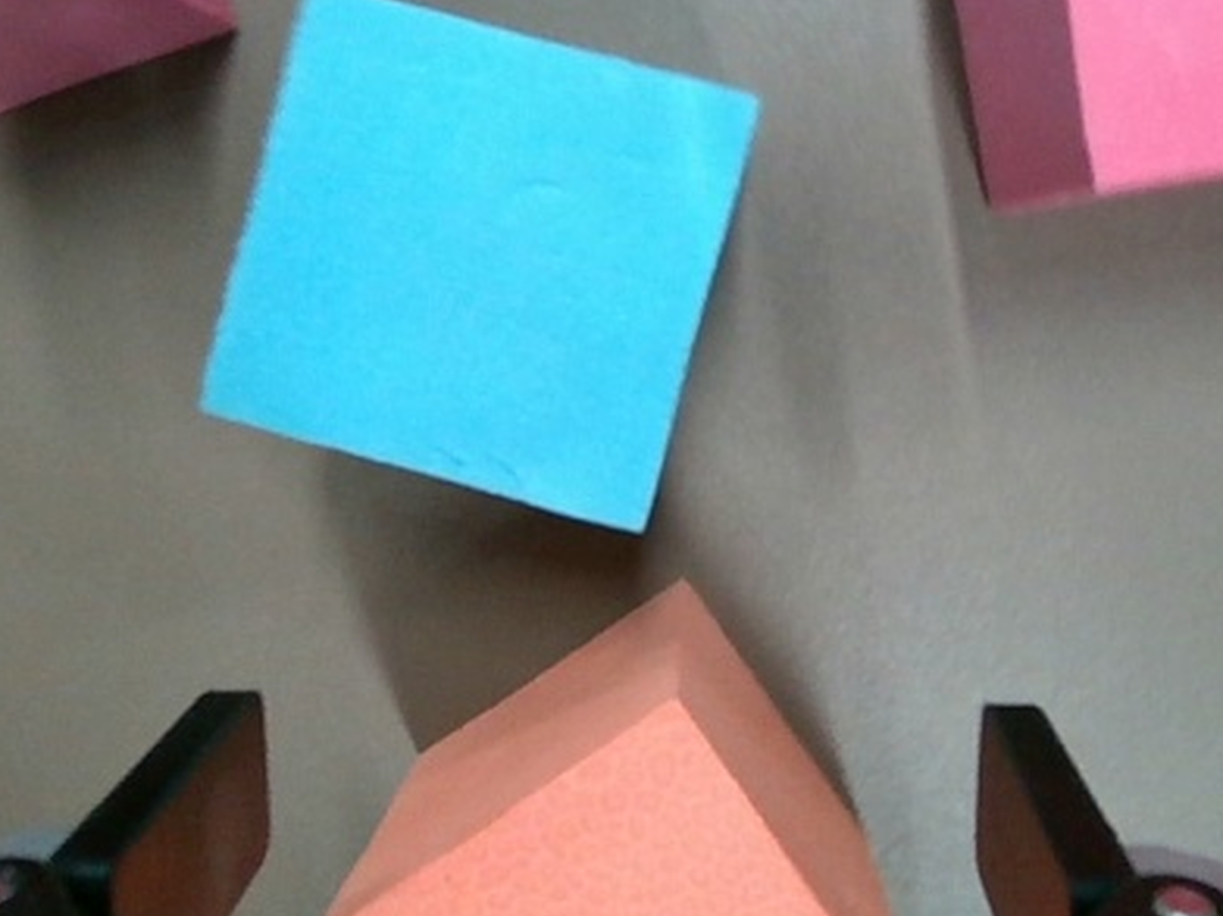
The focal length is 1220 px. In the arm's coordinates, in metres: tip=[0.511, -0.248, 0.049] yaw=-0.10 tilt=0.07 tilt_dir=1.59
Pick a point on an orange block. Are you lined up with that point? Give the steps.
Orange block: at (630, 876)
Going straight down, the gripper lands at: (625, 765)
Offset right in the image ≈ 0.001 m
Offset up in the image ≈ -0.012 m
Image right, in the arm's axes = (cos(yaw), sin(yaw)) = (cos(-0.10), sin(-0.10)) = (0.995, -0.100)
Image up, in the arm's axes = (-sin(yaw), cos(yaw)) = (0.100, 0.995)
Move = offset right × image right + offset up × image up = 0.001 × (0.995, -0.100) + (-0.012) × (0.100, 0.995) = (0.000, -0.012) m
New position = tip + move = (0.511, -0.248) + (0.000, -0.012) = (0.511, -0.260) m
Length of the move = √(0.000² + (-0.012)²) = 0.012 m
Lined up (within 0.02 m)? 0.012 < 0.02, so yes
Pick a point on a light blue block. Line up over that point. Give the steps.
Light blue block: at (477, 257)
Going straight down, the gripper lands at: (625, 765)
Offset right in the image ≈ -0.017 m
Offset up in the image ≈ 0.070 m
Image right, in the arm's axes = (cos(yaw), sin(yaw)) = (cos(-0.10), sin(-0.10)) = (0.995, -0.100)
Image up, in the arm's axes = (-sin(yaw), cos(yaw)) = (0.100, 0.995)
Move = offset right × image right + offset up × image up = -0.017 × (0.995, -0.100) + 0.070 × (0.100, 0.995) = (-0.010, 0.071) m
New position = tip + move = (0.511, -0.248) + (-0.010, 0.071) = (0.501, -0.177) m
Length of the move = √((-0.010)² + 0.071²) = 0.072 m
Lined up before moving (within 0.02 m)? 0.072 ≥ 0.02, so no
